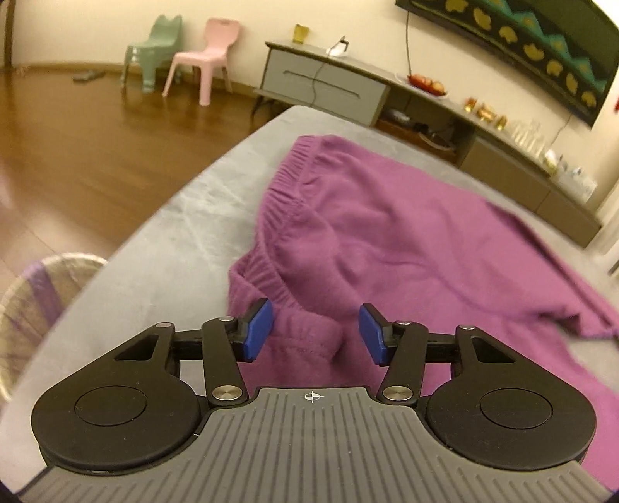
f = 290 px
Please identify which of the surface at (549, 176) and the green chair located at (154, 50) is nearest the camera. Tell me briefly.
The surface at (549, 176).
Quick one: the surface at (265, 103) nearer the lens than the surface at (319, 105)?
No.
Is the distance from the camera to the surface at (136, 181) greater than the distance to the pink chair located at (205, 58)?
No.
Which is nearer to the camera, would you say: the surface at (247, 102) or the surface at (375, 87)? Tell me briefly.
Closer: the surface at (375, 87)
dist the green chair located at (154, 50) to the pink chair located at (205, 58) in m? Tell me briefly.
roughly 0.49 m
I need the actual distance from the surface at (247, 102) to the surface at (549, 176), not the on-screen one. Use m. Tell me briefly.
Roughly 1.93 m.
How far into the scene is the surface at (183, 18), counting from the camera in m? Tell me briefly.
Depth: 1.47 m.
